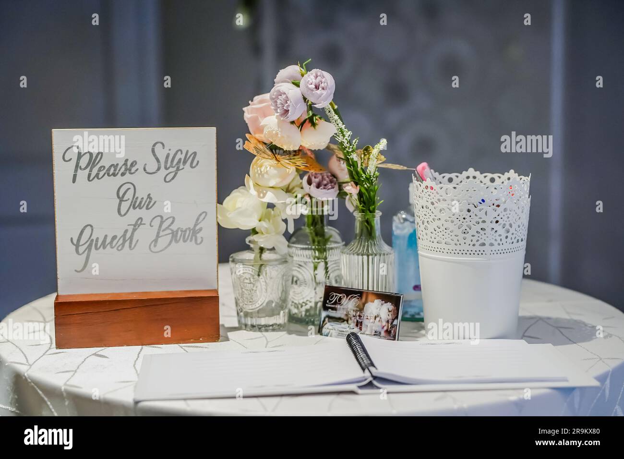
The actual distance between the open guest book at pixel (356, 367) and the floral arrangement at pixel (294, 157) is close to 24.6 cm.
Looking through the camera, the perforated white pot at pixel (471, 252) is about 87.5 cm away.
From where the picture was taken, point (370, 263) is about 92.2 cm away.
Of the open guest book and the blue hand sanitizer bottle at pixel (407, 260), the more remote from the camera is the blue hand sanitizer bottle.
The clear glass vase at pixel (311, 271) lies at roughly 95.4 cm from the camera.
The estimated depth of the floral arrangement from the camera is 92.4 cm.
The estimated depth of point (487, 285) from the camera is 87.9 cm.
